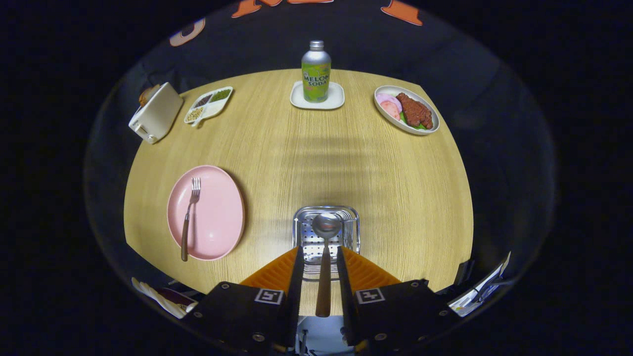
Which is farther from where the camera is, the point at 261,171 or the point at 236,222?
the point at 261,171

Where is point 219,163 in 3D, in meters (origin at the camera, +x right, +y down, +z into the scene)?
(-0.220, -0.054, 0.303)

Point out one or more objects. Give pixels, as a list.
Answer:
- spoon (325, 246)

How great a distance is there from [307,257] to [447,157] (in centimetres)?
42.1

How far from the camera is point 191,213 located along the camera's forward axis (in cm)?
25.7

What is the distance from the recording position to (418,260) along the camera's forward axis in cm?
23.7

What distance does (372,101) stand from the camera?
0.381 m

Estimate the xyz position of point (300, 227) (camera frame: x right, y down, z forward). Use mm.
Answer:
(-30, 74, 237)

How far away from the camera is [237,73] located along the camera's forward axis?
1.625 feet

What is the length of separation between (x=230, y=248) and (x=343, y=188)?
0.242 m

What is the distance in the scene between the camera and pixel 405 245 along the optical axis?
250mm

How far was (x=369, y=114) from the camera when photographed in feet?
1.177

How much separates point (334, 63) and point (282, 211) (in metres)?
0.656

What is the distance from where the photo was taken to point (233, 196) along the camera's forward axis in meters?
0.270

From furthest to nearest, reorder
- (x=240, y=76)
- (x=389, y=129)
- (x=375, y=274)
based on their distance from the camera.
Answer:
1. (x=240, y=76)
2. (x=389, y=129)
3. (x=375, y=274)

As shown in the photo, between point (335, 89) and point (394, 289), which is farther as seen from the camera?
point (335, 89)

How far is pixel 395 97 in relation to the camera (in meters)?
0.364

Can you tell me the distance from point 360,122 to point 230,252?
0.422 m
